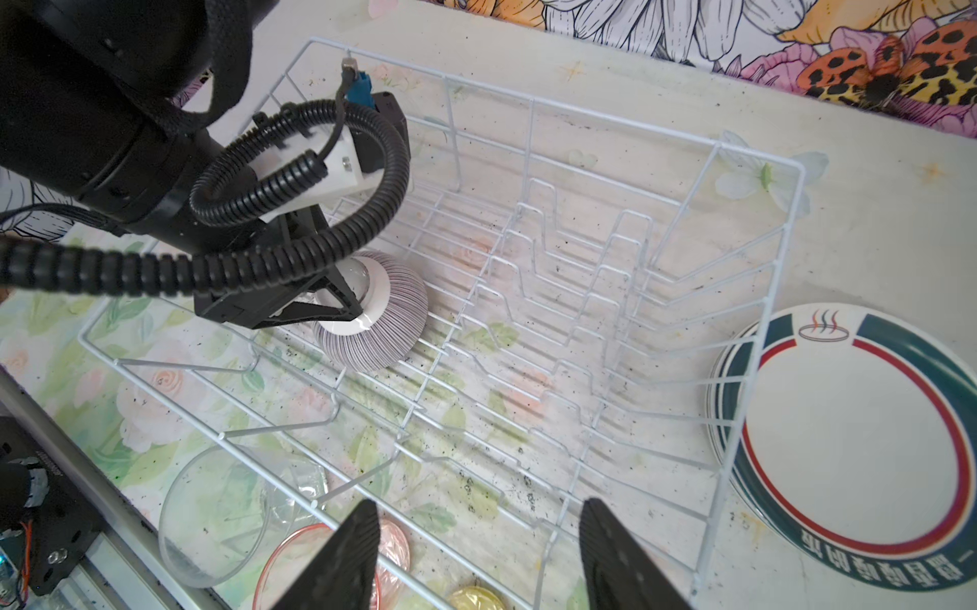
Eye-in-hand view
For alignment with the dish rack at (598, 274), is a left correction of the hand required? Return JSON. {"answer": false}
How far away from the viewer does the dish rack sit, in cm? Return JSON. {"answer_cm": 34.7}
